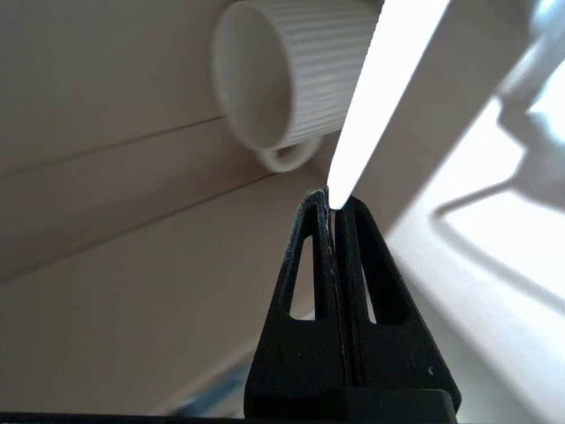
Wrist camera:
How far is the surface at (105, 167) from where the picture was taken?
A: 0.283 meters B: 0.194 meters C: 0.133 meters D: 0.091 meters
A
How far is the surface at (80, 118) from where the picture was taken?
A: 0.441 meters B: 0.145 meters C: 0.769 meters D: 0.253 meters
D
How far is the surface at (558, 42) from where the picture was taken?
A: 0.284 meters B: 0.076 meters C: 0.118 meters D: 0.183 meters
D
